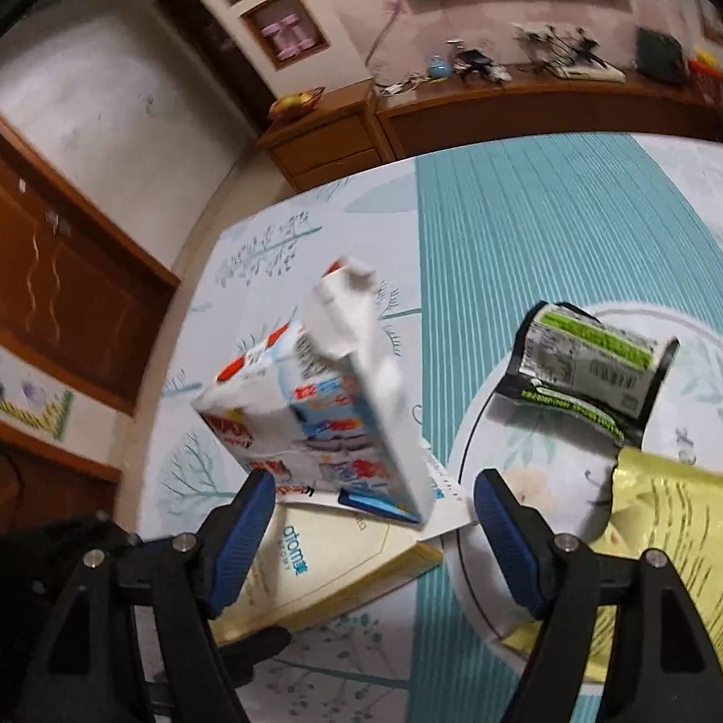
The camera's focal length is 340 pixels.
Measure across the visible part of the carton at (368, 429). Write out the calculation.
Real size: about 8.5 cm
Edges: (273, 331), (434, 498)
Apparent size = sqrt((434 - 273)^2 + (498 - 331)^2) = 232 px
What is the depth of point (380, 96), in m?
1.13
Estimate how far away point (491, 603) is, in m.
0.12
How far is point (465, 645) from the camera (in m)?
0.12
